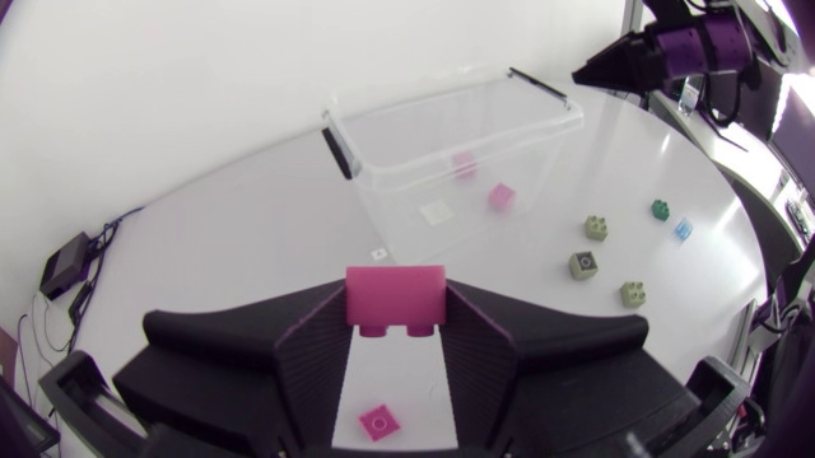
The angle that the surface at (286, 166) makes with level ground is 0 degrees.
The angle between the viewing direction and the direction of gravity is 40 degrees.
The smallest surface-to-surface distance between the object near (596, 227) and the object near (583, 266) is 45 millimetres.
